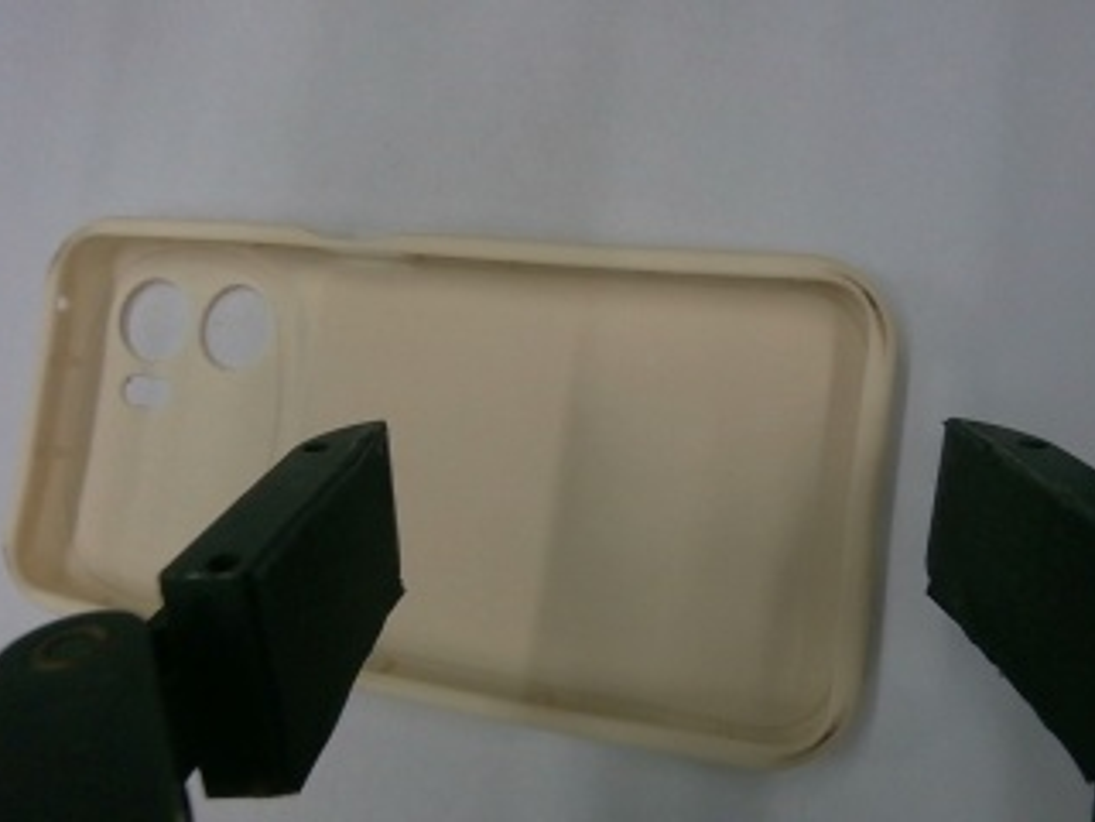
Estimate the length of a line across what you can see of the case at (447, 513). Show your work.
Real size ≈ 8.7 cm
Edges: (427, 693), (479, 240)
Apparent size = √((479 - 427)² + (693 - 240)²) = 456 px
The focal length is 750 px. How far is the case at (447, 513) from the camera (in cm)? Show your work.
Distance from the camera = focal length · real size / apparent size = 750 · 8.7 / 456 = 14.3 cm
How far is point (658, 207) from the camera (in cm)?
13.8
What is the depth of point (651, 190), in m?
0.14
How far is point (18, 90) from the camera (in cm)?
17.8
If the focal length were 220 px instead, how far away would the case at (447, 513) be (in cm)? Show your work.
Distance from the camera = focal length · real size / apparent size = 220 · 8.7 / 456 = 4.2 cm
